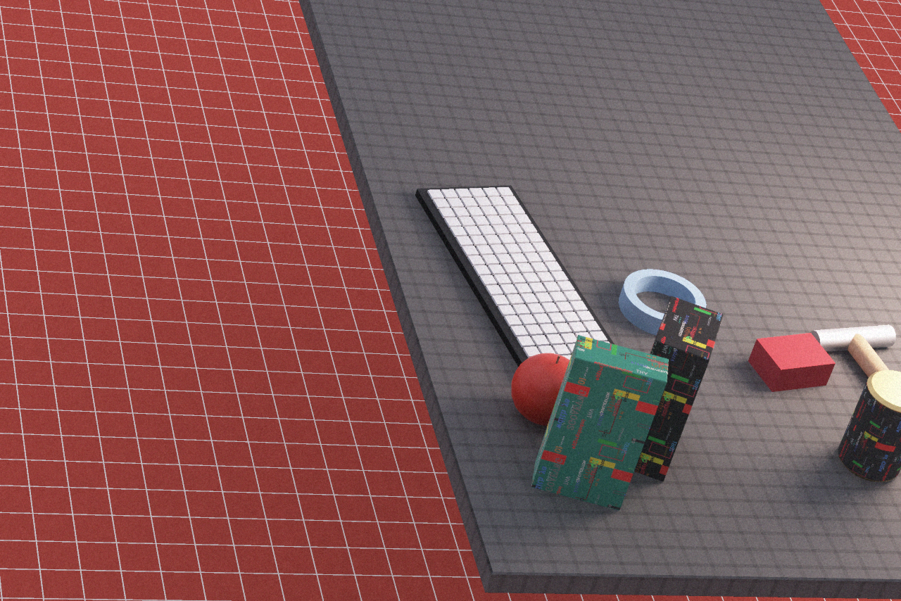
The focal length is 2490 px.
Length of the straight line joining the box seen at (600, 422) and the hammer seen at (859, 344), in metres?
About 0.51 metres
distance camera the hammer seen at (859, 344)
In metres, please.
About 2.99 metres
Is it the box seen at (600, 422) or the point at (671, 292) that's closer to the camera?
The box seen at (600, 422)
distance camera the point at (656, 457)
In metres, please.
About 2.72 metres
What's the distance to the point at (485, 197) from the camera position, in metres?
About 3.07 metres
